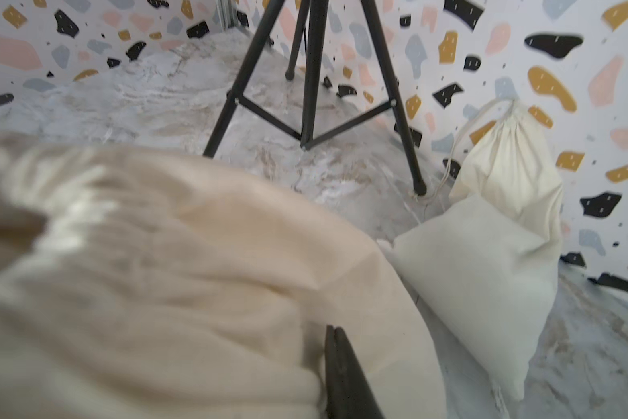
depth to the bag @ (478,259) = 0.266 meters.
L/R of the bag @ (478,259) w.r.t. gripper = Right.
